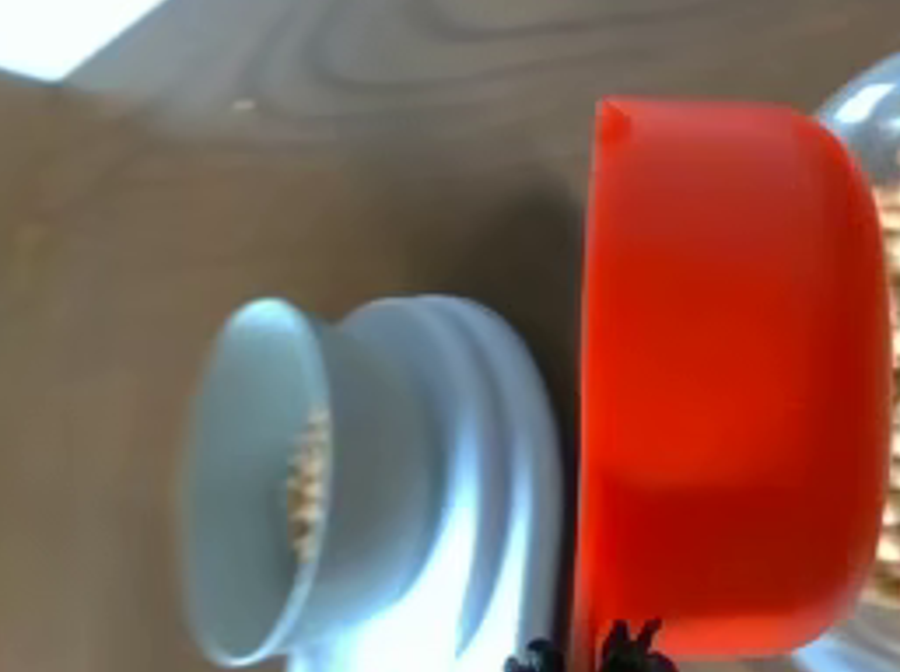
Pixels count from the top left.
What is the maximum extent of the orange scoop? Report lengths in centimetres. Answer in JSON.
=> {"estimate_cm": 5.3}
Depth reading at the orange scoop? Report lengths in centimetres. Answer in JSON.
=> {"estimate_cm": 10.3}
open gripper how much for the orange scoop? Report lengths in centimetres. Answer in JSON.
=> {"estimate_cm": 2.8}
